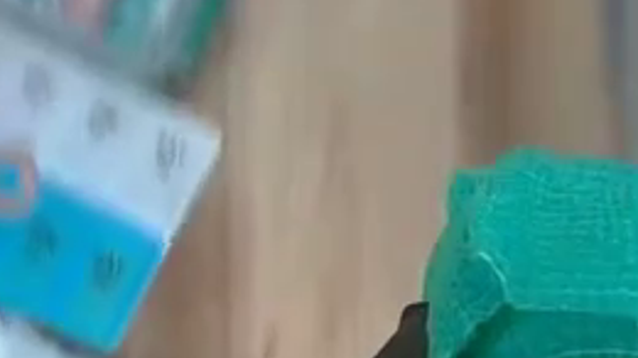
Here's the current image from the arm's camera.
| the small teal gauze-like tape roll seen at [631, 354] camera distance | 0.07 metres |
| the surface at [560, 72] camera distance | 0.35 metres |
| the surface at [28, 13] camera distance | 0.29 metres |
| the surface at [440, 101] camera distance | 0.34 metres |
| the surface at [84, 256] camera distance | 0.29 metres |
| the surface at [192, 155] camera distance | 0.30 metres |
